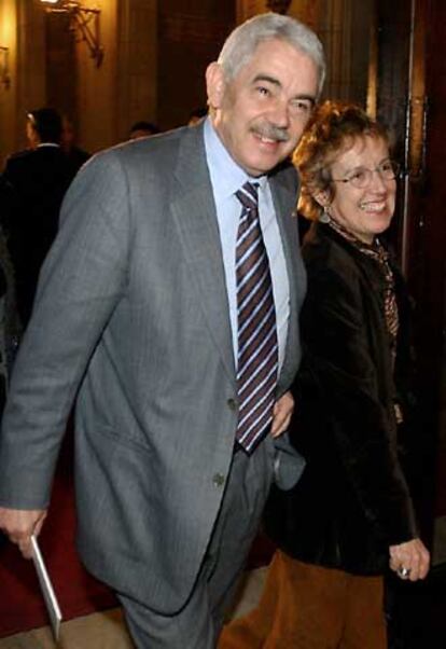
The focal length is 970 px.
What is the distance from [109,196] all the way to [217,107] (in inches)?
15.5

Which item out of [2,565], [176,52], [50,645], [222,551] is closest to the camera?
[222,551]

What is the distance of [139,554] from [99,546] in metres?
0.11

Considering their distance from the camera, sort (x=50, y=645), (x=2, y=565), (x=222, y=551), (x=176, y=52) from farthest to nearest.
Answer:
(x=176, y=52) > (x=2, y=565) > (x=50, y=645) > (x=222, y=551)

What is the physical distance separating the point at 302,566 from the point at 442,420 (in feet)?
3.23

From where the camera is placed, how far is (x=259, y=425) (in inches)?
94.3

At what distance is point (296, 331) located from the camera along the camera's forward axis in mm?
2516

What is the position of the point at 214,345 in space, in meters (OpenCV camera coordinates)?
(-0.02, 0.05, 2.18)

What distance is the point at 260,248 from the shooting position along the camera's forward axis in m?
2.36

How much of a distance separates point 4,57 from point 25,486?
507 inches

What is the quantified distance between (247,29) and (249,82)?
4.9 inches

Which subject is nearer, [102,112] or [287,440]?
[287,440]

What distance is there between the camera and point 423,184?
3195mm

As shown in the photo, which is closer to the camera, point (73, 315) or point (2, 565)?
point (73, 315)

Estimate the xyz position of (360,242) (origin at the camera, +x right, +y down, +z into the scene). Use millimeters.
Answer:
(393, -236, 2762)

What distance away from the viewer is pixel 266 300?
2359mm

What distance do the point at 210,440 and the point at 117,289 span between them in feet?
1.33

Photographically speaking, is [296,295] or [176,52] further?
[176,52]

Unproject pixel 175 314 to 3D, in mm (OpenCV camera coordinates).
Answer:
(-107, -23, 2152)

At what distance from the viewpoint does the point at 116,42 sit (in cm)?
1077

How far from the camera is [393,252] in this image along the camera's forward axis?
3.03 meters

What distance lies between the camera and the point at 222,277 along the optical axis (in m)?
2.19

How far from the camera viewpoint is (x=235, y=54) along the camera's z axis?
2230 mm
